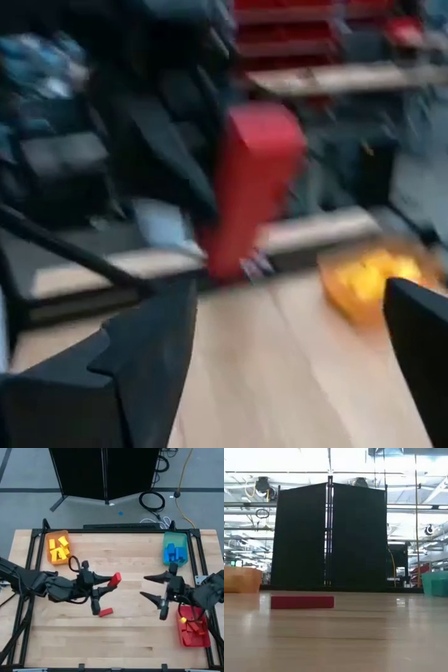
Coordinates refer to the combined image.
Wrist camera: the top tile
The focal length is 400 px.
Is the point at 186,75 or is the held red block at 250,187 the farther one from the camera? Answer: the point at 186,75
Need to know if the point at 438,144 is further from the camera than the point at 356,427. Answer: yes
Checking: how far is the point at 356,427 from the held red block at 250,187? Answer: 432 millimetres
Tell me the distance from the viewpoint to the point at 263,196. Answer: 174 millimetres
